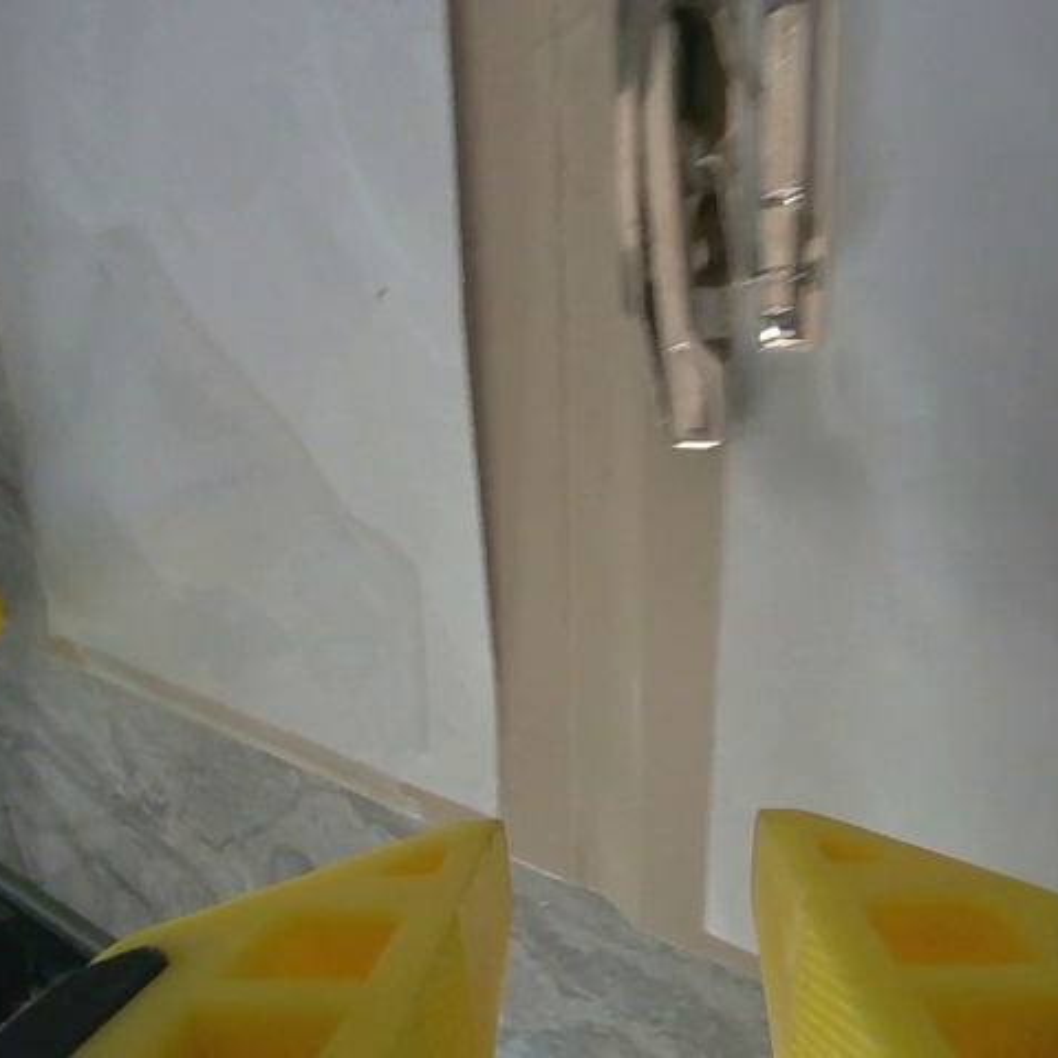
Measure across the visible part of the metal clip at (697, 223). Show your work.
Actual size ≈ 3.4 cm
Edges: (618, 222), (825, 225)
Apparent size = sqrt((825 - 618)^2 + (225 - 222)^2) = 207 px
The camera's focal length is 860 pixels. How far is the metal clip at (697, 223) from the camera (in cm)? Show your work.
Distance = focal length * actual size / apparent size = 860 * 3.4 / 207 = 14.1 cm
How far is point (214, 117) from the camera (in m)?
0.20
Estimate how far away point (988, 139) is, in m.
0.12
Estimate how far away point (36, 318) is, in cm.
27.0
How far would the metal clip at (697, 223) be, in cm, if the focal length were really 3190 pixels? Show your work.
Distance = focal length * actual size / apparent size = 3190 * 3.4 / 207 = 52.4 cm
